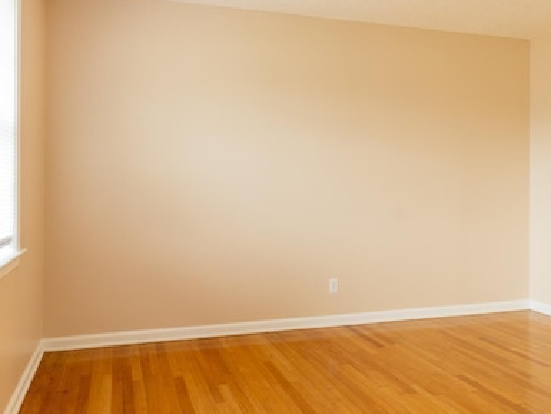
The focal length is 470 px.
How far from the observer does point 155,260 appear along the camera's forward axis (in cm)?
354

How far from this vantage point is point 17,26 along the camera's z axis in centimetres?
243

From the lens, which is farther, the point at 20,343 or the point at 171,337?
the point at 171,337

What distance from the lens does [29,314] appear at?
2815 mm

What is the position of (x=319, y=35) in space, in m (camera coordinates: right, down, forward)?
(0.37, -1.44, 3.91)

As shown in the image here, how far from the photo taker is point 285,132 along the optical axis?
12.5ft

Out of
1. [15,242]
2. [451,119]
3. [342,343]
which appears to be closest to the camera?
[15,242]

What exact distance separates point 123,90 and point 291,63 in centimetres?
134

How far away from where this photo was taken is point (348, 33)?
3.98 m

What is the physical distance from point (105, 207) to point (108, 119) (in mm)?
642

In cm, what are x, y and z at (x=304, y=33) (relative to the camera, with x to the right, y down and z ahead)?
(24, -143, 386)

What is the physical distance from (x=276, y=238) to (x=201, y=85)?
135 cm

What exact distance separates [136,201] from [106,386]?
52.3 inches

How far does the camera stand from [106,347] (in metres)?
3.42

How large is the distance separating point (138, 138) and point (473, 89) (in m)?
3.05

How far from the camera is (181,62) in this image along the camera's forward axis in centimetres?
356

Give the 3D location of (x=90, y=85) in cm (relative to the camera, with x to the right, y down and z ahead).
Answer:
(-135, -89, 339)

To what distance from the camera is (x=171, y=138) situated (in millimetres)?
3552

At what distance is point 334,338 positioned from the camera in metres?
3.65

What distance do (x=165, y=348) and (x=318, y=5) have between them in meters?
2.85

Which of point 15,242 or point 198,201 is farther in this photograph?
point 198,201

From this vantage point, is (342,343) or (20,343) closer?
(20,343)

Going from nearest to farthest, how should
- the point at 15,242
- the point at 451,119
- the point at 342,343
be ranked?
1. the point at 15,242
2. the point at 342,343
3. the point at 451,119
